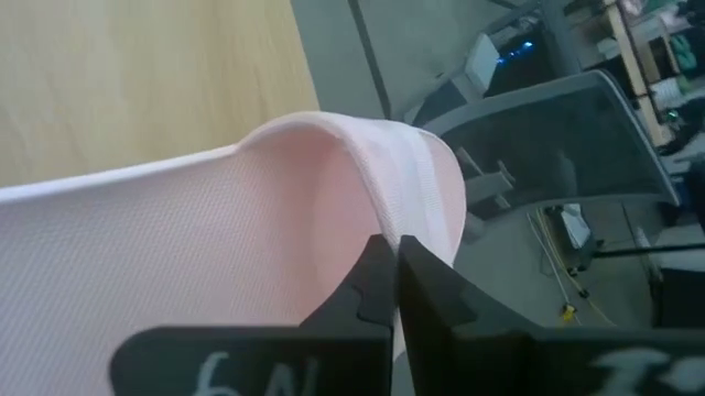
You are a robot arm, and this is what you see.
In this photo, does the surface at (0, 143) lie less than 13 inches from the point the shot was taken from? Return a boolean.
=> True
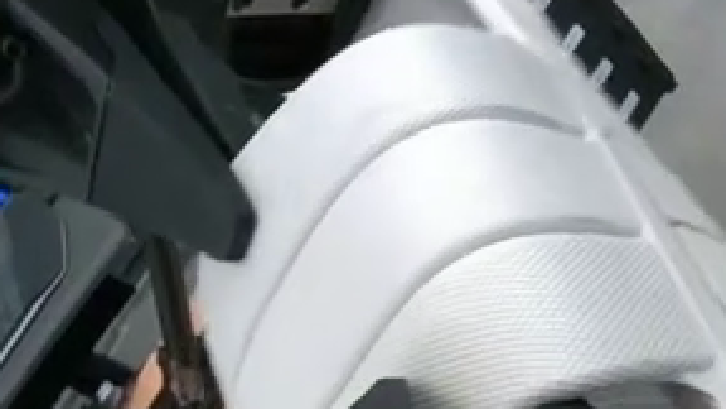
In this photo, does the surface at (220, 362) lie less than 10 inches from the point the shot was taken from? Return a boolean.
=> True
